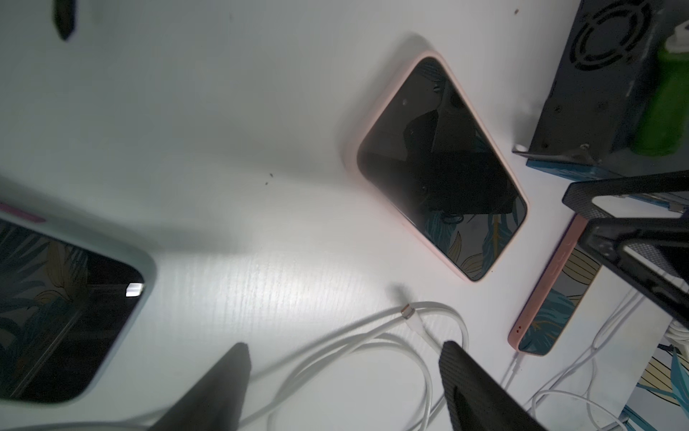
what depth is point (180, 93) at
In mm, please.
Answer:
100 millimeters
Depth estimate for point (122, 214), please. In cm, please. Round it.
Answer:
10 centimeters
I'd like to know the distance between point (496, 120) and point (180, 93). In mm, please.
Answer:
188 millimeters
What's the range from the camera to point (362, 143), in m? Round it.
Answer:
0.13 meters
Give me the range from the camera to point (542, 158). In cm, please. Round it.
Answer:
18 centimeters
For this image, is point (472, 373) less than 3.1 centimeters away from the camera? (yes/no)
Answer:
no
